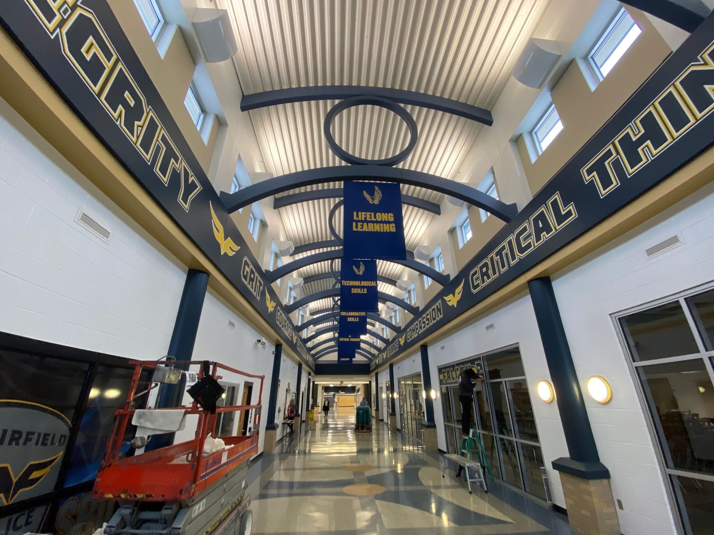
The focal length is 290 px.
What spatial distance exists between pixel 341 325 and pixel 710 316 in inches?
381

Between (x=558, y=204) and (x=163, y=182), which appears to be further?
(x=558, y=204)

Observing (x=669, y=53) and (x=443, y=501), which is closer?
(x=669, y=53)

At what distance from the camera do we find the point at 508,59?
5.29m

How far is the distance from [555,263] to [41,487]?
591 cm

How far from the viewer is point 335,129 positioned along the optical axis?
6985mm

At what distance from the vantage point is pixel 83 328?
2.58m

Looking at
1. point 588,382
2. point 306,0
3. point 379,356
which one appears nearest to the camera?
point 588,382

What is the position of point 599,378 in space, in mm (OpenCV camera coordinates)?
(3154, 1441, 3726)

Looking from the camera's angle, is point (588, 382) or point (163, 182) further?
point (588, 382)

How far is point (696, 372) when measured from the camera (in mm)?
2847

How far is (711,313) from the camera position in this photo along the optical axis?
109 inches

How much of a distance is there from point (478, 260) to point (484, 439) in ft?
13.8

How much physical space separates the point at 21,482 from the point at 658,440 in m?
5.83

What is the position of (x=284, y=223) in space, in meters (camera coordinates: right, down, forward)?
(-2.56, -1.56, 10.17)

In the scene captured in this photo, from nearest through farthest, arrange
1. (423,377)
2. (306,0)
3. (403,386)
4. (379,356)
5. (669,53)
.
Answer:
(669,53)
(306,0)
(423,377)
(403,386)
(379,356)

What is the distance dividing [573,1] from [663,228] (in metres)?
3.47

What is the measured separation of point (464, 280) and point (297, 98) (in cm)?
537

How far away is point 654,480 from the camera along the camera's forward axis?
314cm

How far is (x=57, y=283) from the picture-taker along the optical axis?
233 cm

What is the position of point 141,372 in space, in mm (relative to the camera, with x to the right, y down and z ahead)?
(-2480, 1217, 3337)

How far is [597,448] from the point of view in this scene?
3.78 m

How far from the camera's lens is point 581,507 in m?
3.65
